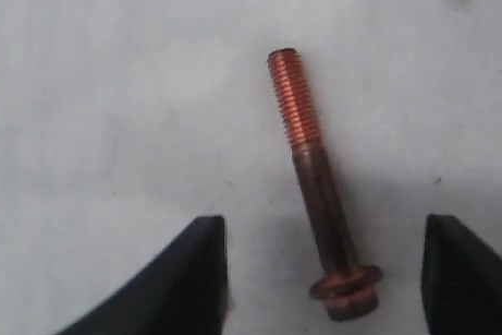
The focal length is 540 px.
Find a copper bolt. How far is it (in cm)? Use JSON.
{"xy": [317, 180], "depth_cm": 15.2}
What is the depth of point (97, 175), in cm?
15.4
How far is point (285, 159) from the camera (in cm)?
15.8
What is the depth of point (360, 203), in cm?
16.0
